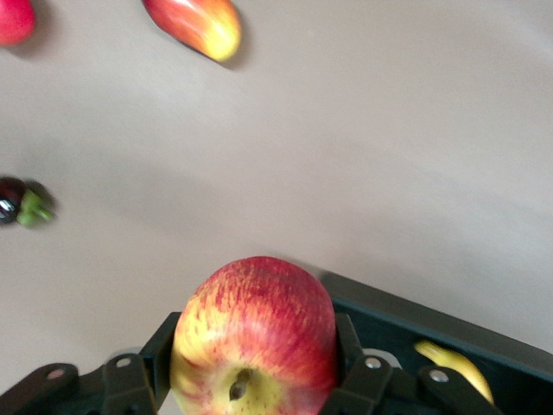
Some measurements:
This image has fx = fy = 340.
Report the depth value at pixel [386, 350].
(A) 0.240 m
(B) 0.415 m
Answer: (B)
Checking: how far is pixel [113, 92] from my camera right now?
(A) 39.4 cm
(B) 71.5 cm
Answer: (A)
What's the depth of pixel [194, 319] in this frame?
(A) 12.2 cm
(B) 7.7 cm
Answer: (A)
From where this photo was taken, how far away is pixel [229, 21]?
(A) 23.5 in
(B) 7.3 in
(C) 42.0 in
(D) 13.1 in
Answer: (D)
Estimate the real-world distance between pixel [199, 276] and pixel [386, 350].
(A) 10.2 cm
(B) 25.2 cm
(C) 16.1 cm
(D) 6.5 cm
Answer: (B)
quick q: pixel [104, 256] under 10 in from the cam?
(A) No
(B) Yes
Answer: (A)
